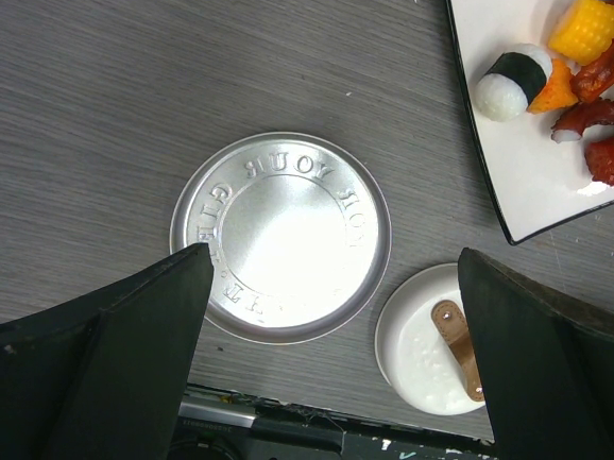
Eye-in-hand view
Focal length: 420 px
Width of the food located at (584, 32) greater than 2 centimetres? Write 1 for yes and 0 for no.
1
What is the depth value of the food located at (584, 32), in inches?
9.6 inches
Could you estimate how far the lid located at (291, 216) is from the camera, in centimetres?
27.2 centimetres
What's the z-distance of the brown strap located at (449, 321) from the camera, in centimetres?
27.5 centimetres
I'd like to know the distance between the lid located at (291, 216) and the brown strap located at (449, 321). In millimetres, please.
125 millimetres
